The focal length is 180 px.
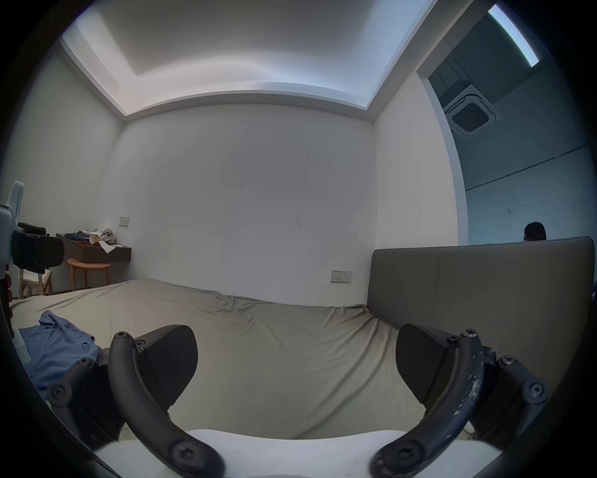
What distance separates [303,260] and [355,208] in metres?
0.62

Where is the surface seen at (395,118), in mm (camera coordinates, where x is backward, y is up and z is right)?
(-1132, 1040, 830)

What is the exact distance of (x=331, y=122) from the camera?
149.3 cm

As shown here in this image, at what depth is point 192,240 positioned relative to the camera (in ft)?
4.29

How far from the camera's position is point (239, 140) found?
1.41 metres

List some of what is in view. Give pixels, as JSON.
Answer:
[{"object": "shirt", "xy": [55, 350]}]

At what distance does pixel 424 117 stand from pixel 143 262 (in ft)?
8.41

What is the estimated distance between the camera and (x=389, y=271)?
3.568ft

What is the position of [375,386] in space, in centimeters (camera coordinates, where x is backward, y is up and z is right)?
(-40.8, -48.1, 25.0)

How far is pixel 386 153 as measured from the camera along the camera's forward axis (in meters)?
1.33

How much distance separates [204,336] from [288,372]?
1.333 feet

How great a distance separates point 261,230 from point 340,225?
2.091 ft

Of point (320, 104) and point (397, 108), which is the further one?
point (320, 104)

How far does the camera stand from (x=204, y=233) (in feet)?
4.34

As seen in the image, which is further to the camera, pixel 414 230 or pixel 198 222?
pixel 198 222

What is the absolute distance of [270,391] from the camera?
38.6 centimetres

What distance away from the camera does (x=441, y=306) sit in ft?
1.90

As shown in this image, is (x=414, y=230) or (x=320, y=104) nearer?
(x=414, y=230)
